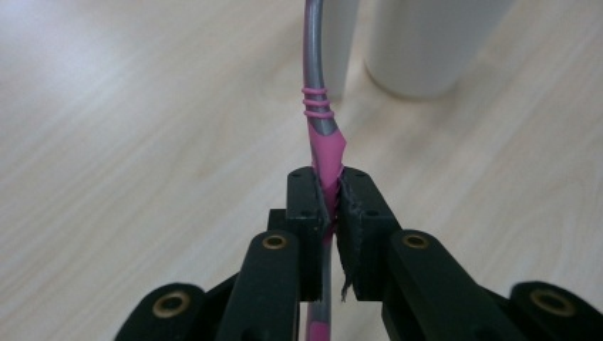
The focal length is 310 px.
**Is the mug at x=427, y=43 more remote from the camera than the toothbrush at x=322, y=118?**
Yes.

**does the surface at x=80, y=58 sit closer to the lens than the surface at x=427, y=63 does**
No.

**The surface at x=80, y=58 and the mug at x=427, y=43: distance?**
About 25.9 centimeters.

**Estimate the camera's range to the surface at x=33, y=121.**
About 22.2 centimeters.

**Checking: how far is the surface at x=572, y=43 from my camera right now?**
About 24.0 centimeters.

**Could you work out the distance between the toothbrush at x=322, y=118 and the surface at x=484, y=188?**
About 15.7 centimeters.

